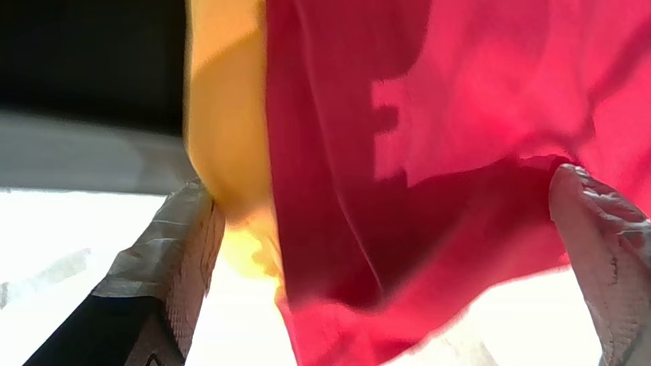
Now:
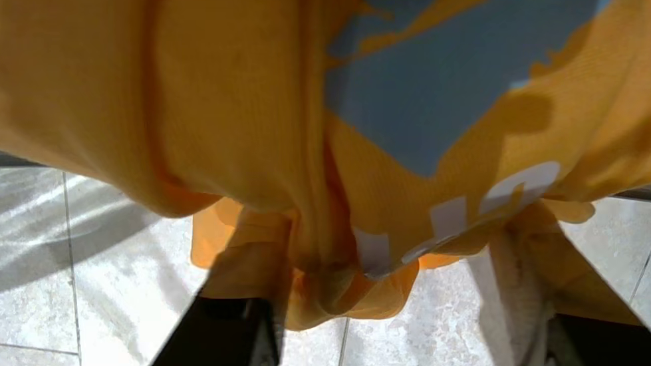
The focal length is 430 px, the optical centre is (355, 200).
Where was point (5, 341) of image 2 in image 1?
out of view
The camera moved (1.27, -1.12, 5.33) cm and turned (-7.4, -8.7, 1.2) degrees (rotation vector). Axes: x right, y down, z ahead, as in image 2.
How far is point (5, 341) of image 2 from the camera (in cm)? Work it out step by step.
In image 1: out of view, so can't triangulate
Depth by eye ~ 55.7 cm
